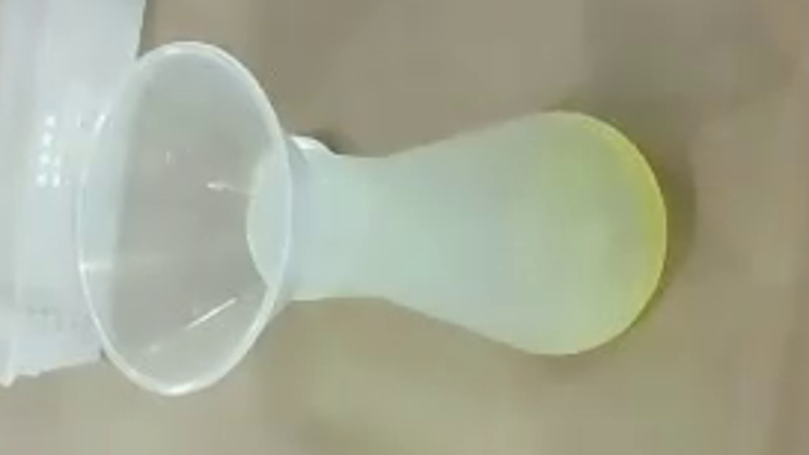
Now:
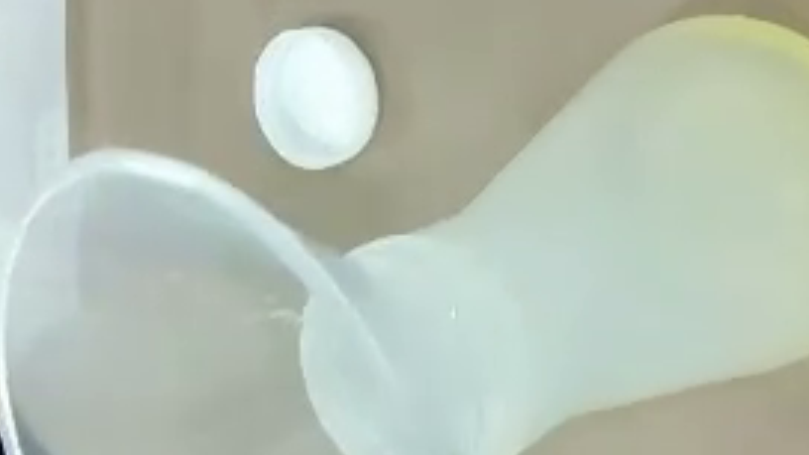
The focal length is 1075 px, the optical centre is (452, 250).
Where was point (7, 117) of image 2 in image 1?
[69, 201]
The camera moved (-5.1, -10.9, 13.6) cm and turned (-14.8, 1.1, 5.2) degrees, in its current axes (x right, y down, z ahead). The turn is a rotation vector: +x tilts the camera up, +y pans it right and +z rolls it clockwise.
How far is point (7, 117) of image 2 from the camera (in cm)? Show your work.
Match in image 1: (69, 201)
Lens distortion: too large to triangulate
Depth by eye ≈ 48.1 cm
